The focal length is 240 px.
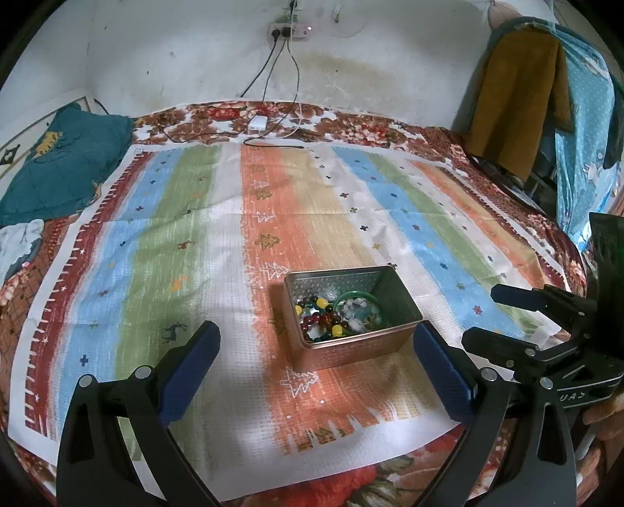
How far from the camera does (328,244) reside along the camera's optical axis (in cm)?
41.8

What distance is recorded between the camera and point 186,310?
0.873 ft

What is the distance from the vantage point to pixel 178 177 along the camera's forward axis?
0.497 metres

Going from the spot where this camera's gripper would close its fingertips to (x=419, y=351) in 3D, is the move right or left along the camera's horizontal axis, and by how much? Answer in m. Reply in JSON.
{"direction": "right", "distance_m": 0.049}

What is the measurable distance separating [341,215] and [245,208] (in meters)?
0.195

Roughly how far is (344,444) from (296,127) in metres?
0.975

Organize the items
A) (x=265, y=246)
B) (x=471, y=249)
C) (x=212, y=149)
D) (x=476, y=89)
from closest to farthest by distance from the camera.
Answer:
(x=265, y=246) < (x=471, y=249) < (x=212, y=149) < (x=476, y=89)

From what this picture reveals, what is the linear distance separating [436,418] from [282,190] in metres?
0.501

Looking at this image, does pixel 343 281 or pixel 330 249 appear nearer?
pixel 343 281

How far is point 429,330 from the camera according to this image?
0.097m

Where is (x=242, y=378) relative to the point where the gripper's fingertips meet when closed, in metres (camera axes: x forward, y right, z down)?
(0.091, -0.078, 0.093)

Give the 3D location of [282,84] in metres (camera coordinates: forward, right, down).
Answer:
(0.875, -0.155, -0.788)

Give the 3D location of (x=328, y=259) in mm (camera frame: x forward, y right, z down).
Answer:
(390, 21, 2)

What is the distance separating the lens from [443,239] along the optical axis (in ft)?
1.656

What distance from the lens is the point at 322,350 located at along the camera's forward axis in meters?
0.213

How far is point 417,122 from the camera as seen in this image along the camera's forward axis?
1.153m

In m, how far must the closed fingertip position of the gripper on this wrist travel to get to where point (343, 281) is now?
0.172

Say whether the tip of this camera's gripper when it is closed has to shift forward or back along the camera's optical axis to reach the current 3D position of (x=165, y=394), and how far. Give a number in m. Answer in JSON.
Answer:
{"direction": "back", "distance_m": 0.074}

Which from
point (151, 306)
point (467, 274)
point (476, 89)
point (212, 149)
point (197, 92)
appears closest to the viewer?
point (151, 306)

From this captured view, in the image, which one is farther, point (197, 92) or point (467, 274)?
point (197, 92)

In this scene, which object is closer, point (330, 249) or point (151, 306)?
point (151, 306)

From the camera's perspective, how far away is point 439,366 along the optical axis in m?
0.081

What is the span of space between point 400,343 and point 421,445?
12.9cm

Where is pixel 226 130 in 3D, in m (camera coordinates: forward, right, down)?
(0.758, -0.333, -0.474)

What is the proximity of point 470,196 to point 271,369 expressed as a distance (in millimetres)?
926

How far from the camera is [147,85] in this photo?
65.7 cm

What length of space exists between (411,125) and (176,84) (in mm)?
1207
